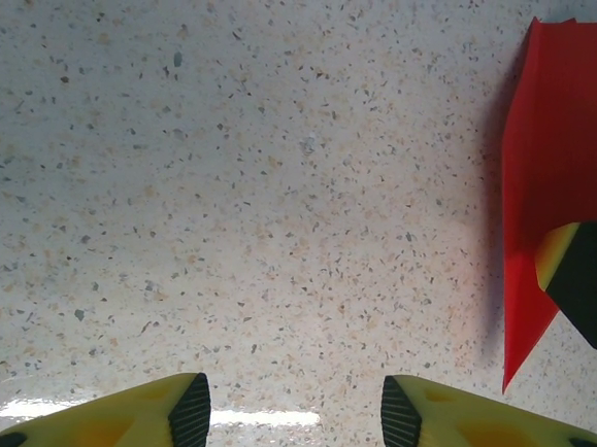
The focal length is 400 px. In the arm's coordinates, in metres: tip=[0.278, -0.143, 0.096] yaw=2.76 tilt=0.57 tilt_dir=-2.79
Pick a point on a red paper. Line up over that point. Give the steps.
Red paper: pixel (561, 139)
Going straight down, the gripper lands at: (209, 308)
Error right in the picture ≈ 0.202 m
Error up in the picture ≈ 0.083 m
Picture right, in the arm's axes = (cos(yaw), sin(yaw)) = (cos(2.76), sin(2.76)) = (-0.928, 0.372)
Picture up, in the arm's axes = (-sin(yaw), cos(yaw)) = (-0.372, -0.928)
Move = error right · picture right + error up · picture up = 0.202 · (-0.928, 0.372) + 0.083 · (-0.372, -0.928) = (-0.218, -0.002) m
Goal = tip + move = (0.278, -0.143) + (-0.218, -0.002) = (0.060, -0.145) m
Length of the move = √((-0.218)² + (-0.002)²) = 0.218 m
Lined up to begin with (within 0.02 m)? 0.218 ≥ 0.02, so no
